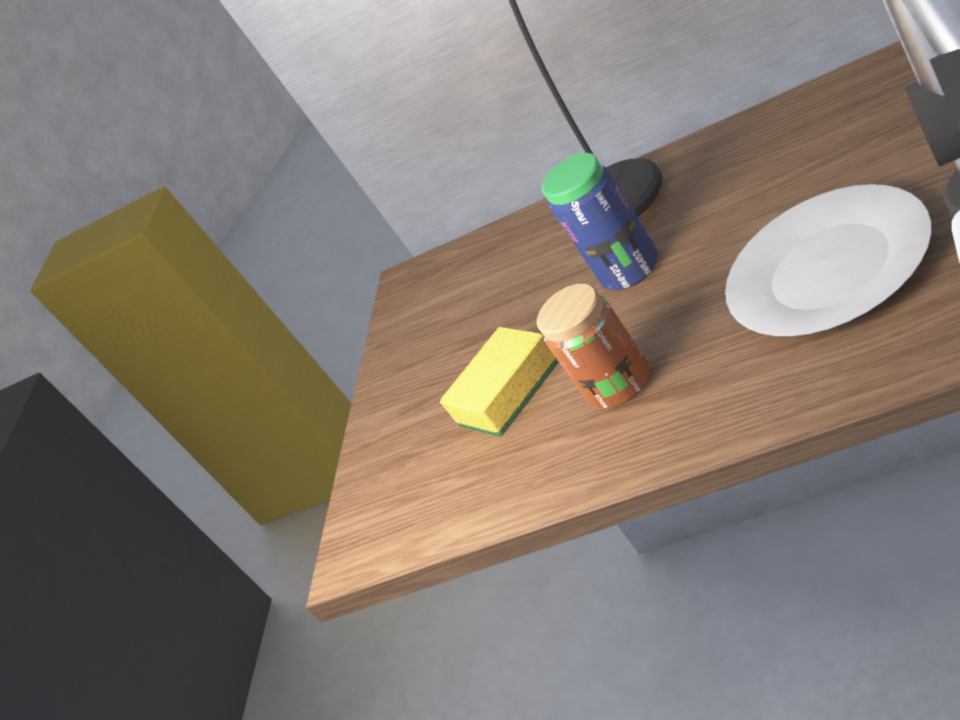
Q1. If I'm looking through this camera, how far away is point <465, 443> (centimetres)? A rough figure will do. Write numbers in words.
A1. one hundred forty-two centimetres

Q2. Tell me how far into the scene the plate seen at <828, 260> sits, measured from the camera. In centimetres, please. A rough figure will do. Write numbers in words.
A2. one hundred thirty-one centimetres

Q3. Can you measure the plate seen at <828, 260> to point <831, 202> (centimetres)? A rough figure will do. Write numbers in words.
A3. eight centimetres

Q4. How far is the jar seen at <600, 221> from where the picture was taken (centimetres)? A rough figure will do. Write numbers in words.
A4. one hundred forty centimetres

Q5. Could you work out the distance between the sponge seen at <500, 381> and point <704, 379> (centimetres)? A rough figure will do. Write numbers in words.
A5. twenty-one centimetres

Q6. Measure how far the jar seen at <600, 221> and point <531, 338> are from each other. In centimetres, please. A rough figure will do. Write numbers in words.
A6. fourteen centimetres

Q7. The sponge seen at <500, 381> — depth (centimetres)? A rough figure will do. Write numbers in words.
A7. one hundred thirty-nine centimetres

